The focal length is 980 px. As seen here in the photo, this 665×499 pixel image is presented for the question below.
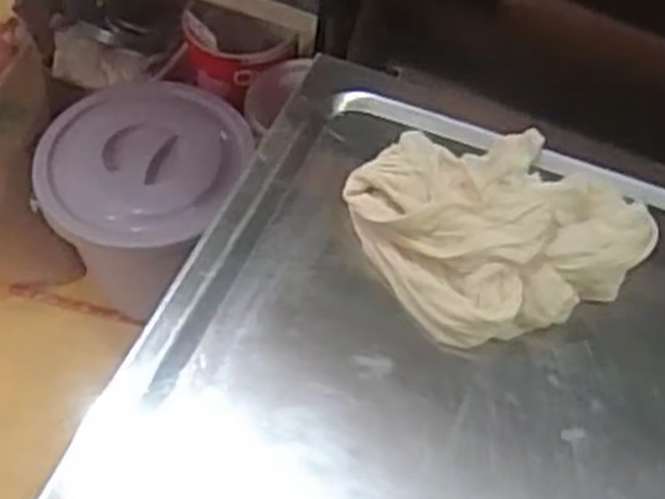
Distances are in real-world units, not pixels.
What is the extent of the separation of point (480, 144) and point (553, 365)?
229 mm

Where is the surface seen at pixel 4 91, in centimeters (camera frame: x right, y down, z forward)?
(-54.9, -26.5, 165.4)

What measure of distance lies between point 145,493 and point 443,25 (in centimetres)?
77.6

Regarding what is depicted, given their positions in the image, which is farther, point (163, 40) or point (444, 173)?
point (163, 40)

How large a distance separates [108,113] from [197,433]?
1.01m

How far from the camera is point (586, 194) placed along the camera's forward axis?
0.84 metres

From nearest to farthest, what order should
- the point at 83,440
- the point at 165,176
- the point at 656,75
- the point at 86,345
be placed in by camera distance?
the point at 83,440 < the point at 656,75 < the point at 165,176 < the point at 86,345

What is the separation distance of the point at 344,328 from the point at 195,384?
123 mm

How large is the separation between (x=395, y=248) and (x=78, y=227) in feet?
2.72

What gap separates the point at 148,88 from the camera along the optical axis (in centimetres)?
166.4

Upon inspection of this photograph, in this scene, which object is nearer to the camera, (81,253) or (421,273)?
(421,273)

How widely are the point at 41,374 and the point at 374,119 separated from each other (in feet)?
3.29

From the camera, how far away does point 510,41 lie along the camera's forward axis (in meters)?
1.23

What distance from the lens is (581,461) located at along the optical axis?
712 mm

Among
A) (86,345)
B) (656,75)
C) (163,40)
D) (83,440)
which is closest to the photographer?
(83,440)

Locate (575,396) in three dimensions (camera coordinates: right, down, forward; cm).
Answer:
(18.5, 11.2, 74.3)

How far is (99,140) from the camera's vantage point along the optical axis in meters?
1.61

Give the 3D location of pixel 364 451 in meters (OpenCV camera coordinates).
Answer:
(0.023, 0.148, 0.717)

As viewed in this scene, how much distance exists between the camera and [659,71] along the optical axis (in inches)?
46.78

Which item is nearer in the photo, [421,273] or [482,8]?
[421,273]

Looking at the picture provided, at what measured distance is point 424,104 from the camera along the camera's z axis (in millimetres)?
912

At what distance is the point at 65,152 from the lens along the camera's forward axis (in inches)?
63.07

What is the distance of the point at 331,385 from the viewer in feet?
2.45
